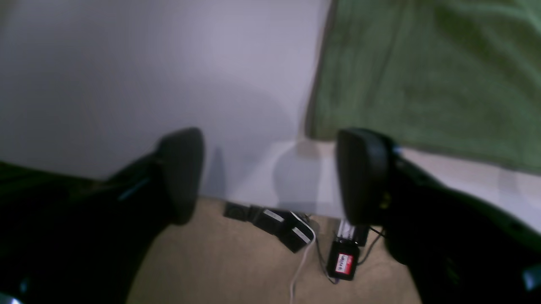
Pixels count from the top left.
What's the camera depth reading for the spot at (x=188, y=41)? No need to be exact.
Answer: I'd estimate 13 centimeters.
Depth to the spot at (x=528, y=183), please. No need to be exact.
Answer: That's 14 centimeters.
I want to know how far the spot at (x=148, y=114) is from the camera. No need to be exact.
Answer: Roughly 14 centimeters from the viewpoint.
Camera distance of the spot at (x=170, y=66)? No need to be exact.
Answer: About 14 centimeters.
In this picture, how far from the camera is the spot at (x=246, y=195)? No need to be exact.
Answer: It's 14 centimeters away.
